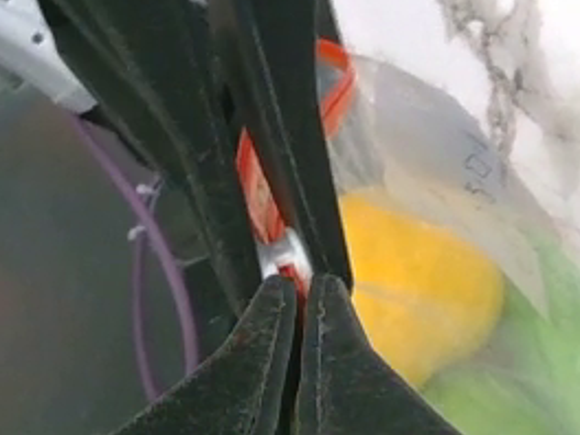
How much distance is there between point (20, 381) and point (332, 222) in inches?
22.28

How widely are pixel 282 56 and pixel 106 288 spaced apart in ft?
1.721

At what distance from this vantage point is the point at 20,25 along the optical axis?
0.445m

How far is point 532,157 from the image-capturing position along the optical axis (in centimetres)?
46.4

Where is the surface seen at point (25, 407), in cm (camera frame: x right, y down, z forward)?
(-19.4, 13.9, 65.2)

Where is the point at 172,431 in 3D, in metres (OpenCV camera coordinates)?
(-0.011, 0.020, 0.082)

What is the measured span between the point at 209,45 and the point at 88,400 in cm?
50.3

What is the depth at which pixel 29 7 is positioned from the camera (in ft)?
1.453

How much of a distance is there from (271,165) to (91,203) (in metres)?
0.563

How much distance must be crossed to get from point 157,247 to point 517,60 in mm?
277

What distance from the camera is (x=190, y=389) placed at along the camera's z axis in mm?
95

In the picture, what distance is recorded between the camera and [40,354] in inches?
26.06

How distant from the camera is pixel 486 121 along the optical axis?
0.491m

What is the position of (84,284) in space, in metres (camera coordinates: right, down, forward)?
(-0.153, 0.050, 0.661)

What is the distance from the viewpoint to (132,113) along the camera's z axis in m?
0.176

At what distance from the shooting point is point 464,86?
51.1cm

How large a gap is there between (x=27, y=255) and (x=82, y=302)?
3.70 inches

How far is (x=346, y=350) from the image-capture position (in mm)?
106
